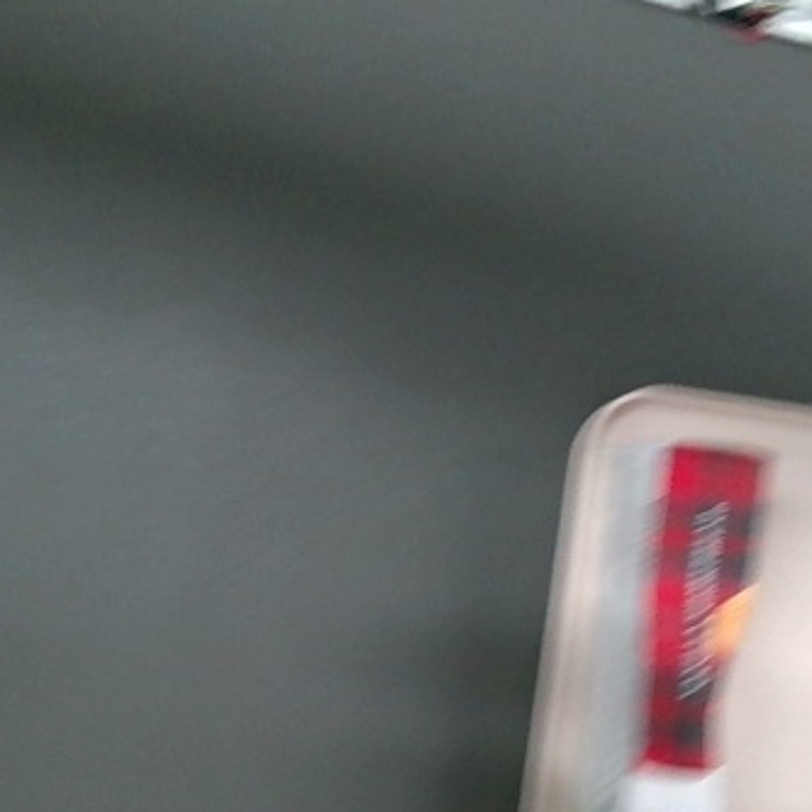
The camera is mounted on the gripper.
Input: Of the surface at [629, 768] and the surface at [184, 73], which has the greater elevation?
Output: The surface at [629, 768].
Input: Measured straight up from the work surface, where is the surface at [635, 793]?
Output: 5.8 cm.
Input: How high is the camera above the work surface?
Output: 43.8 cm.
